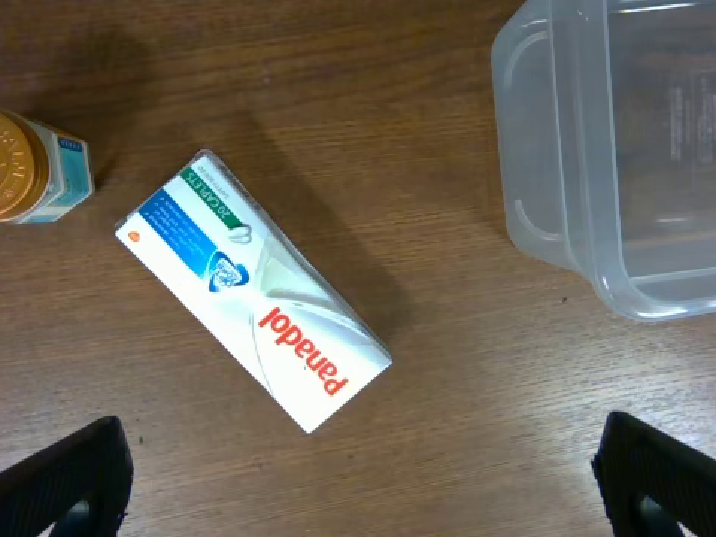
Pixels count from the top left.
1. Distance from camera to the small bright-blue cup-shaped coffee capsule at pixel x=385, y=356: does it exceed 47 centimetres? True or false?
I'd need a view that shows the small bright-blue cup-shaped coffee capsule, and this one doesn't.
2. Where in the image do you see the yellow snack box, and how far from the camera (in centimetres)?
I'd need a view that shows the yellow snack box, and this one doesn't.
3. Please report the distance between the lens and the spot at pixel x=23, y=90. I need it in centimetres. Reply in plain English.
The camera is 21.4 centimetres from the spot at pixel x=23, y=90.
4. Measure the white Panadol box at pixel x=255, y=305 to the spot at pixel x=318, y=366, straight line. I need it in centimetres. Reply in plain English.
Around 3.8 centimetres.
